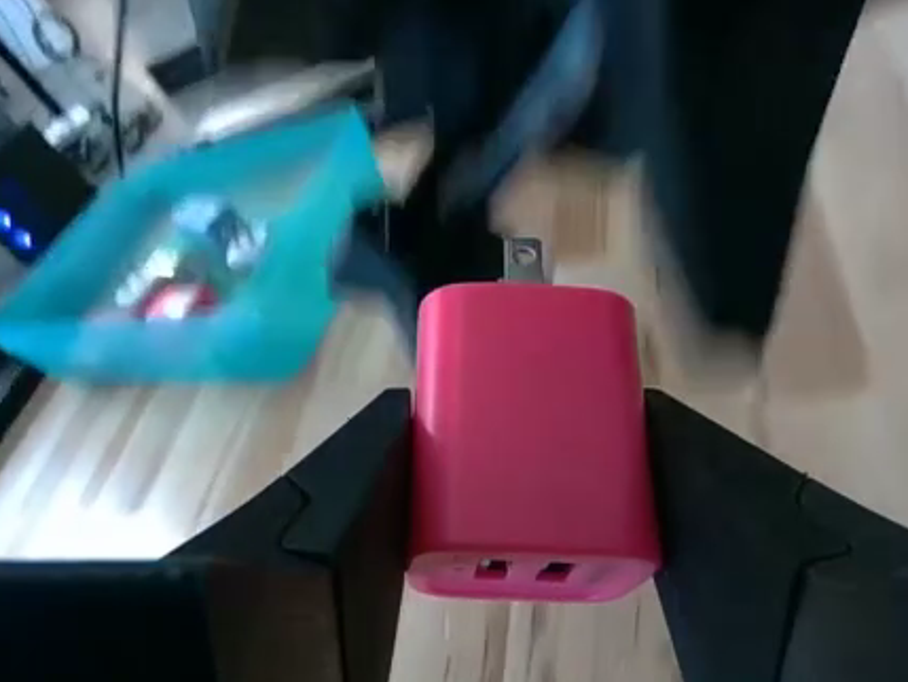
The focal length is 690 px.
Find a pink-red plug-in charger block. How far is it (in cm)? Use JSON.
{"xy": [532, 486], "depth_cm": 8.5}
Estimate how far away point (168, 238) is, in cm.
59.8
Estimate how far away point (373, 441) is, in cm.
8.6
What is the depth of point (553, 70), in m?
0.151
